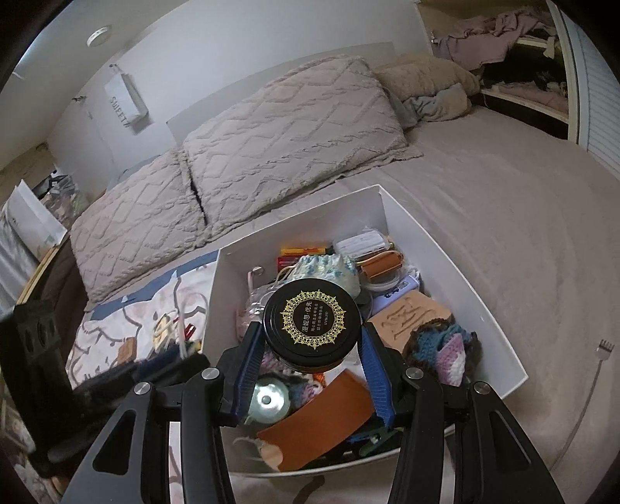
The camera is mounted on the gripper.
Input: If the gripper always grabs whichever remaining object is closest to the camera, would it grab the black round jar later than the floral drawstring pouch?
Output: no
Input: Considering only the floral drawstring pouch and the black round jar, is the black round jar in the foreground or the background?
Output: the foreground
